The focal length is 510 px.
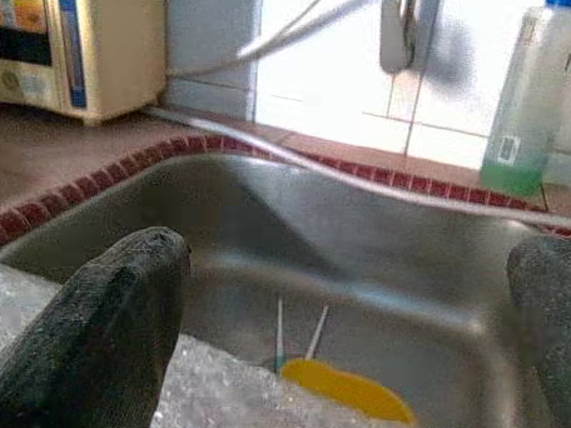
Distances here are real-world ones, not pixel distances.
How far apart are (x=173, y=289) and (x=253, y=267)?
477 millimetres

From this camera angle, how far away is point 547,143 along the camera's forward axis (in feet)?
1.53

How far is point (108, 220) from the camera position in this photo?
1.467ft

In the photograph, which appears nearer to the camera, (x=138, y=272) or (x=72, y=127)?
(x=138, y=272)

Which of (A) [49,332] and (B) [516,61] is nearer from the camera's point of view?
(A) [49,332]

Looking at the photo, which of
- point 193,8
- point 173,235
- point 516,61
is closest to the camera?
point 173,235

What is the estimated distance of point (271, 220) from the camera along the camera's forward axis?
549 millimetres

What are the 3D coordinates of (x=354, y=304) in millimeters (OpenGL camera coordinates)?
(75, -98, -536)

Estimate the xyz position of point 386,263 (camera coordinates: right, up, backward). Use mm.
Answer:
(105, -52, -521)

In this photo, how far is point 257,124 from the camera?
61.1cm

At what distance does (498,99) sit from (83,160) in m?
0.42

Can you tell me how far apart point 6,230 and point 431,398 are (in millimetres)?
372

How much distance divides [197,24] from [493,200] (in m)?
0.39

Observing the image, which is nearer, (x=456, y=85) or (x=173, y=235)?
(x=173, y=235)

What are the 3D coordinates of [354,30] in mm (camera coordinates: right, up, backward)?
(75, 198, -540)

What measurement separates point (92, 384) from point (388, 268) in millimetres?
479

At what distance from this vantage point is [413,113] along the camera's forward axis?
0.55 meters

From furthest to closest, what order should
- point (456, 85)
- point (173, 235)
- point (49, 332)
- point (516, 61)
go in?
point (456, 85), point (516, 61), point (173, 235), point (49, 332)

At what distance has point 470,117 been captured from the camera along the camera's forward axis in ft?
1.75

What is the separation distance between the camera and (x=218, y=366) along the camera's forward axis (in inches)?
8.27

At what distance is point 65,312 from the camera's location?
0.224 feet

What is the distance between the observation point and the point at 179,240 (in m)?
0.10

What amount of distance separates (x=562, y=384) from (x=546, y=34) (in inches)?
17.46
